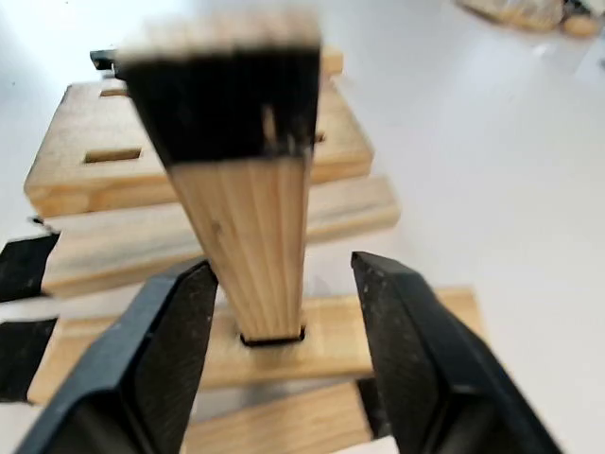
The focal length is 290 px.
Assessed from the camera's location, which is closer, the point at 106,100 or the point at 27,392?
the point at 27,392

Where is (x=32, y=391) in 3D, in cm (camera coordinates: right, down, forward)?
(-11.3, 6.3, 12.1)

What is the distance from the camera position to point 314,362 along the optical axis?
0.419ft

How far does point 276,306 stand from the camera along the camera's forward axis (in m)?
0.101

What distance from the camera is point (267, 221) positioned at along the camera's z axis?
0.226 ft

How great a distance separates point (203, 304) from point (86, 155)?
6.16 inches

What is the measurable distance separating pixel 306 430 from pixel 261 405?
21 mm

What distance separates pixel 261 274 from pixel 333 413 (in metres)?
0.076

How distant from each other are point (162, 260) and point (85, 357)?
0.331 feet

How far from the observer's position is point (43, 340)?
133mm

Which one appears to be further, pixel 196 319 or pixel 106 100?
pixel 106 100

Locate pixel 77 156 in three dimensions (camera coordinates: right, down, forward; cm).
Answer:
(-13.5, -5.4, 17.7)

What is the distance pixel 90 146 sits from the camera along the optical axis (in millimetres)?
184

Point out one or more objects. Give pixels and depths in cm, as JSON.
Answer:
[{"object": "crossbar", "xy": [248, 237], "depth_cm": 7.2}]

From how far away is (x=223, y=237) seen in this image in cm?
7.1

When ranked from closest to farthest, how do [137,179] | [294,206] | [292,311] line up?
1. [294,206]
2. [292,311]
3. [137,179]

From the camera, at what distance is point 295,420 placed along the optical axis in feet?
0.384

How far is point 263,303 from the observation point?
98 millimetres
